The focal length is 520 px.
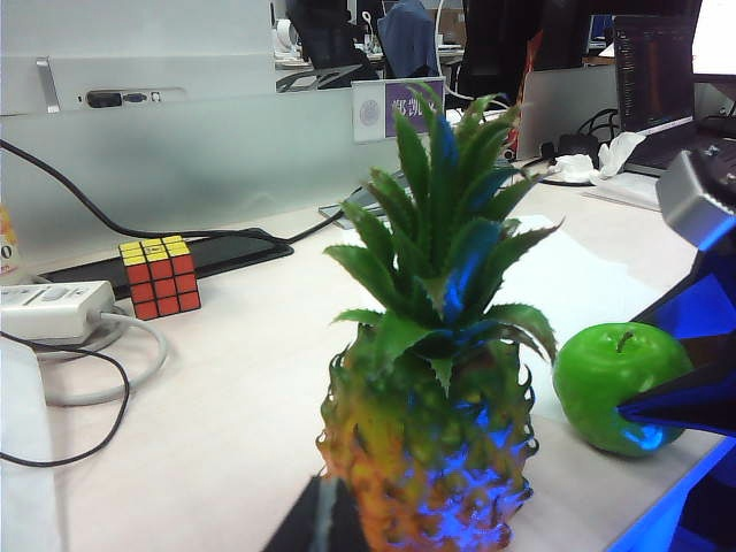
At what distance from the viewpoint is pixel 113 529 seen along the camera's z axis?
283 mm

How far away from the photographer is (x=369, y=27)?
3878 mm

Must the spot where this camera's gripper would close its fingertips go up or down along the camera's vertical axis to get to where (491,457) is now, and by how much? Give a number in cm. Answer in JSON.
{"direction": "down", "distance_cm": 3.6}

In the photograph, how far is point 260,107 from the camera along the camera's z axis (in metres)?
0.693

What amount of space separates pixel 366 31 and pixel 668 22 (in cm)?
313.9

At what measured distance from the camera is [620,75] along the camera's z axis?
3.042ft

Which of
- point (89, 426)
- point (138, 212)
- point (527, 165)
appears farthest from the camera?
point (527, 165)

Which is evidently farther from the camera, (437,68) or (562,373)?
(437,68)

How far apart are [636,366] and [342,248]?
7.45 inches

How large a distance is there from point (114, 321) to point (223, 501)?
0.784 ft

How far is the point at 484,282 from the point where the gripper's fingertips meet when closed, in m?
0.120

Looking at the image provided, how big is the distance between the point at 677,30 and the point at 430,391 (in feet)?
3.843

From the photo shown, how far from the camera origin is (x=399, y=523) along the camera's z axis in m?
0.218

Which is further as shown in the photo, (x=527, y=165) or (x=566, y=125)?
(x=566, y=125)

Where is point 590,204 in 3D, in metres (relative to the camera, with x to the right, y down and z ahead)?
(0.317, -0.109, 0.781)

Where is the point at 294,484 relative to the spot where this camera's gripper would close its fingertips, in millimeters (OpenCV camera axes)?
(-40, 85, 216)

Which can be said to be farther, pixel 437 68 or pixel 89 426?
pixel 437 68

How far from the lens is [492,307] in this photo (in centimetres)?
21.0

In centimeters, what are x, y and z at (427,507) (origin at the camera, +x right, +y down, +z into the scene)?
(2.0, 9.3, 21.2)

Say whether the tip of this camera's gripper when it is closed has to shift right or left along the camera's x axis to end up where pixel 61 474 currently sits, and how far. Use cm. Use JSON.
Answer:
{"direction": "left", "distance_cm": 18.2}

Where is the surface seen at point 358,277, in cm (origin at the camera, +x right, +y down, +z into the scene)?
(-0.8, 0.0, 21.3)

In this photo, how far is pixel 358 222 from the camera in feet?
0.648

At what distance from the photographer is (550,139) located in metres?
1.061

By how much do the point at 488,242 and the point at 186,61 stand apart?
0.706m

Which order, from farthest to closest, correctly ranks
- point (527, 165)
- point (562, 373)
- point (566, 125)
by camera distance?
point (566, 125) → point (527, 165) → point (562, 373)

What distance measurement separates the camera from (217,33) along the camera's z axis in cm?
75.2

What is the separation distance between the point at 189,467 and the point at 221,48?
63.6cm
